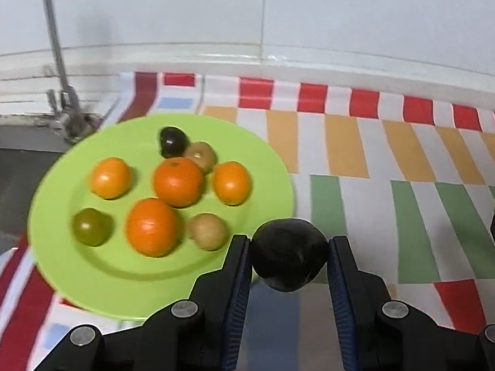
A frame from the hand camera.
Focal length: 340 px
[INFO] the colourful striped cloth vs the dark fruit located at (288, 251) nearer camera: The dark fruit
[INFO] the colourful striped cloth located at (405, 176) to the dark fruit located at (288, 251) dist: 24.6 cm
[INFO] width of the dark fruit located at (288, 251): 2.6 cm
